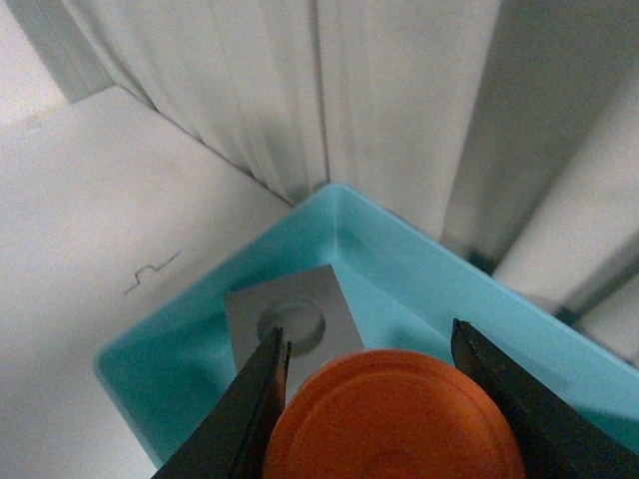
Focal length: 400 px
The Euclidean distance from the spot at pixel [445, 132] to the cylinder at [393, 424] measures 196 mm.
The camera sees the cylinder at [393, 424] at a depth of 68 mm.
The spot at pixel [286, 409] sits 71 mm from the camera.
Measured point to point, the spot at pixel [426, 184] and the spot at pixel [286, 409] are 229 mm apart.
